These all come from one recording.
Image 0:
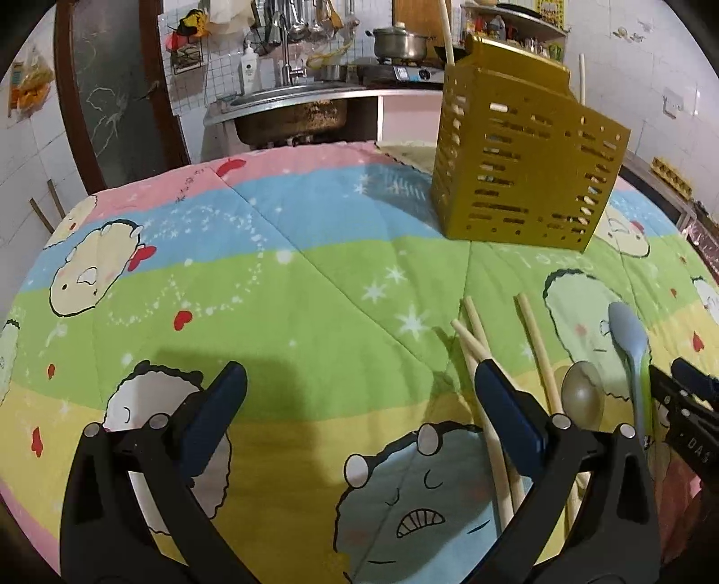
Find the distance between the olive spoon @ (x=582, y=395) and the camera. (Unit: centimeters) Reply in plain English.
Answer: Depth: 10.8 centimeters.
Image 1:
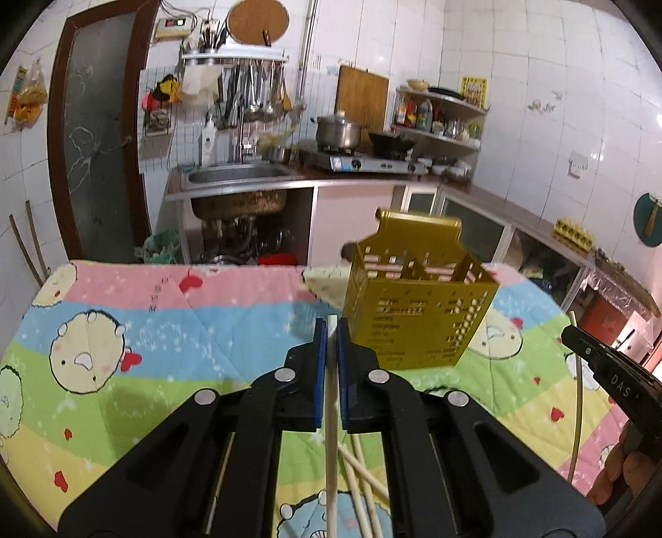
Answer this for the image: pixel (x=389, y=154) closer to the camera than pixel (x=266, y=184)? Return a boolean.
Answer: False
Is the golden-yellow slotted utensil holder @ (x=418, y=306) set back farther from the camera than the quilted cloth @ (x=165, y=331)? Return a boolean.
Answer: False
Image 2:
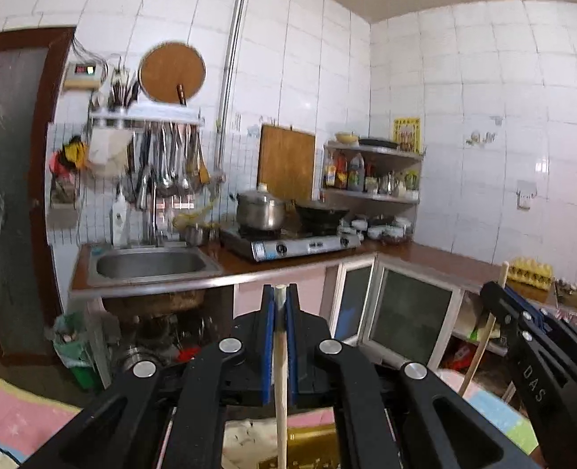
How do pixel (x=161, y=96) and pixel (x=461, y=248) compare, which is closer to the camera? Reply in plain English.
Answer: Pixel (x=161, y=96) is nearer.
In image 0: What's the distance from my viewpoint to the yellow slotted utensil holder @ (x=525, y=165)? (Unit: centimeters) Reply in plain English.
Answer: The camera is 15.5 centimeters from the yellow slotted utensil holder @ (x=525, y=165).
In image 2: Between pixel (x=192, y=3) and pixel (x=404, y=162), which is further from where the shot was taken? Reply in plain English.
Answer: My answer is pixel (x=404, y=162).
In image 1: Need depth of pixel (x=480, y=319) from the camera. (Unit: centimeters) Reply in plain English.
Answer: That's 25.3 centimeters.
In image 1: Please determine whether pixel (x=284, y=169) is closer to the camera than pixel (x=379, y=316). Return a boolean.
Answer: False
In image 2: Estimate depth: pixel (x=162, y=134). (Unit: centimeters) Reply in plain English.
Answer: Its depth is about 117.1 centimeters.
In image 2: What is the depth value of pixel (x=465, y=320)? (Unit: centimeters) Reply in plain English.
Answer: Approximately 118.8 centimeters.
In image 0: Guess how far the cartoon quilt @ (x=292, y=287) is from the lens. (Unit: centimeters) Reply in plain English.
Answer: Roughly 16.8 centimeters.
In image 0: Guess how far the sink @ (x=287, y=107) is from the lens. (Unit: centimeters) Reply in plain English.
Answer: Roughly 79.5 centimeters.
